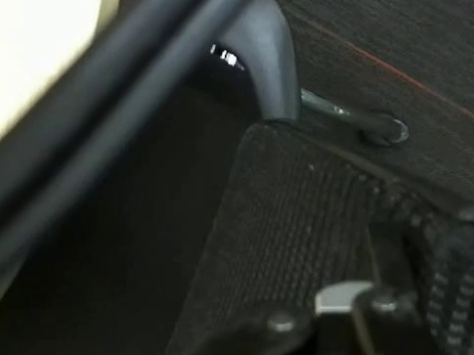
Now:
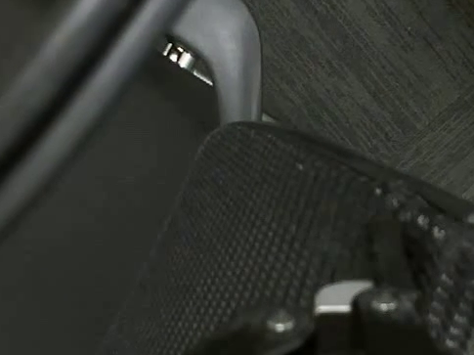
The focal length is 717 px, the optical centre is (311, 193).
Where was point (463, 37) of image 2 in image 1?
out of view
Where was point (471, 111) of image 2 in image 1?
out of view
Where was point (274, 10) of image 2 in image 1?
out of view
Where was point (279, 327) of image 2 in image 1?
on the gripper
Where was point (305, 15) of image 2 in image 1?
out of view
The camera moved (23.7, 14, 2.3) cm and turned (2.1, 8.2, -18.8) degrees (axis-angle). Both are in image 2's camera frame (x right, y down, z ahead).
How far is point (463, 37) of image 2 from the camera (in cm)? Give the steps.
Same point in image 1: out of view, so can't triangulate
Estimated depth ≈ 110.8 cm
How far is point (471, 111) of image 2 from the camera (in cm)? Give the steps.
Same point in image 1: out of view, so can't triangulate
Estimated depth ≈ 111.9 cm
